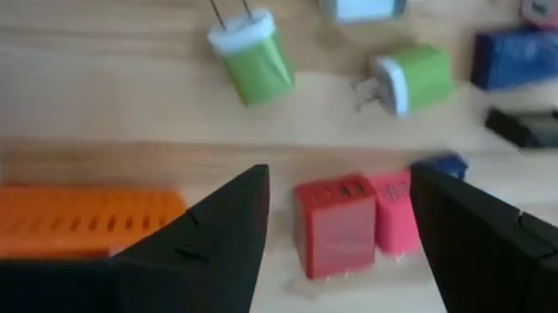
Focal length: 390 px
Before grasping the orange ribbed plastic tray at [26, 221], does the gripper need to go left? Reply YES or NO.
YES
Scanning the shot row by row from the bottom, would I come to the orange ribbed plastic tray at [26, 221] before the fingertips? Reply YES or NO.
YES
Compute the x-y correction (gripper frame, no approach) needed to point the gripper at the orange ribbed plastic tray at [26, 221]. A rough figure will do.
left by 13 cm; down by 4 cm
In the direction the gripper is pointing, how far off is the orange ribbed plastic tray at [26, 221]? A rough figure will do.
4 cm
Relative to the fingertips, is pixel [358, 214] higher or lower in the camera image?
lower
